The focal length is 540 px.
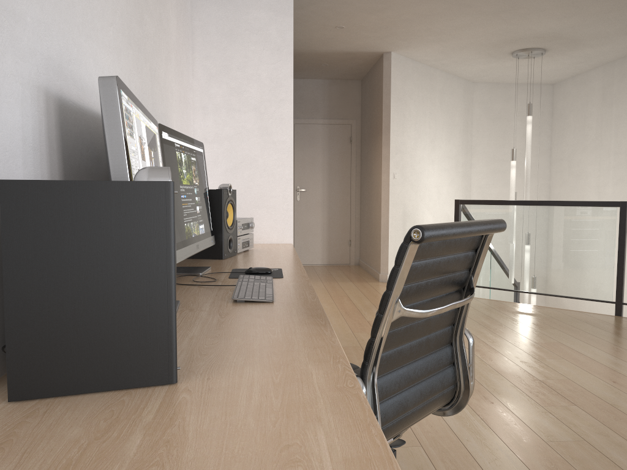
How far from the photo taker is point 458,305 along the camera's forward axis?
4.46 ft

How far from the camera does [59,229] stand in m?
0.80

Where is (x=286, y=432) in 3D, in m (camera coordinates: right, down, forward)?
(-0.04, 0.26, 0.70)

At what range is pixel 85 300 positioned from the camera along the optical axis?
0.82 metres

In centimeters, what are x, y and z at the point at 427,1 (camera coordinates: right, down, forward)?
(97, -200, 464)

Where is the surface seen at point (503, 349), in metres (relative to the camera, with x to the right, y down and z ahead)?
(1.30, 0.78, 3.72)

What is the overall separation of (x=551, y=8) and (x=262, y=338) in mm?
4823

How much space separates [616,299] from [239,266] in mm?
3866

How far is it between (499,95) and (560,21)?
9.54 feet

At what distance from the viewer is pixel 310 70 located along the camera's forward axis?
7228mm

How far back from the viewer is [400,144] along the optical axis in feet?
21.4

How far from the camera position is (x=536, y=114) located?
812 cm

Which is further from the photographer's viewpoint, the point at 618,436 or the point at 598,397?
the point at 598,397

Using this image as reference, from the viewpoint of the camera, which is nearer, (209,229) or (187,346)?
(187,346)

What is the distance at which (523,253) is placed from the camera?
5261 millimetres

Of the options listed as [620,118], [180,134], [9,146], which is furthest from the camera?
[620,118]

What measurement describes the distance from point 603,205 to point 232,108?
11.2ft

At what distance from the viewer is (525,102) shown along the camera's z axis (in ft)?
26.5

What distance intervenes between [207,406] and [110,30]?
1204 millimetres

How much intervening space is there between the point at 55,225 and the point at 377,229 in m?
6.05

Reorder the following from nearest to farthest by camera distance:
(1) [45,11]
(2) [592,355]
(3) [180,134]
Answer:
(1) [45,11], (3) [180,134], (2) [592,355]

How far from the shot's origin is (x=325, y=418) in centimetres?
75

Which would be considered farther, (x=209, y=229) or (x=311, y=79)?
(x=311, y=79)
